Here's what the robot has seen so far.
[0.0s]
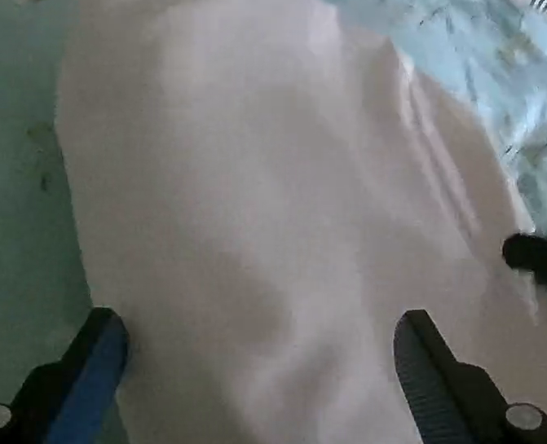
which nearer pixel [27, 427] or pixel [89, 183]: pixel [27, 427]
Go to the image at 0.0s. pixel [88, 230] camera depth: 6 inches
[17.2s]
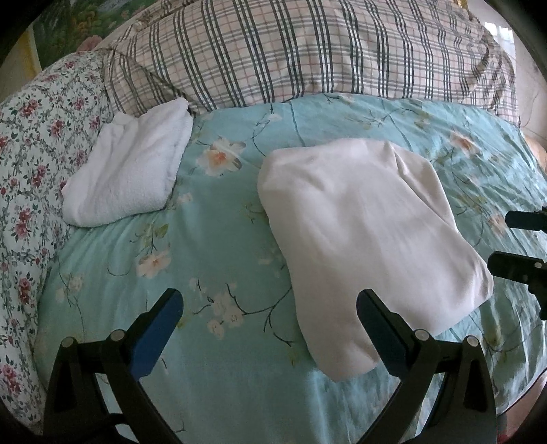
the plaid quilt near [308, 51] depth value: 14 inches
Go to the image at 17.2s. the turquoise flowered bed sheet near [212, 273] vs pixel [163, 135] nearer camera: the turquoise flowered bed sheet near [212, 273]
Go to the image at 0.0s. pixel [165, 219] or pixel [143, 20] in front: pixel [165, 219]
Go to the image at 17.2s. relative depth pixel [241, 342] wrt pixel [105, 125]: -8 inches
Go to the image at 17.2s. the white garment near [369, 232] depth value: 8 inches
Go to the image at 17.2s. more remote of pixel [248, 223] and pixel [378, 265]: pixel [248, 223]
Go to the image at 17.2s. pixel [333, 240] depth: 8 inches
